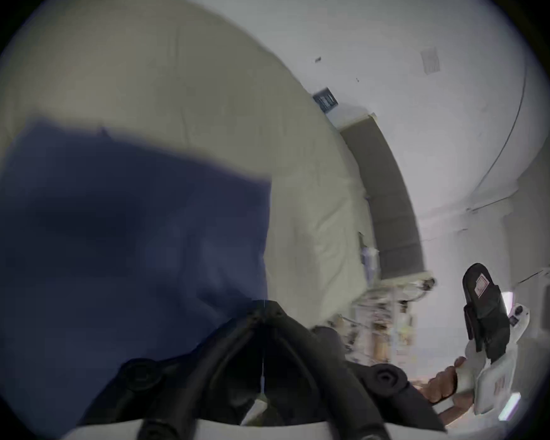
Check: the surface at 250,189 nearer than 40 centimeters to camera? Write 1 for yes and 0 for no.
1
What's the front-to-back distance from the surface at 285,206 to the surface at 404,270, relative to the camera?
~48.4 centimeters
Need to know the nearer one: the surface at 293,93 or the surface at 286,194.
the surface at 286,194
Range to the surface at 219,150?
~18.7 centimeters
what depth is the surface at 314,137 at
~53.5 centimeters
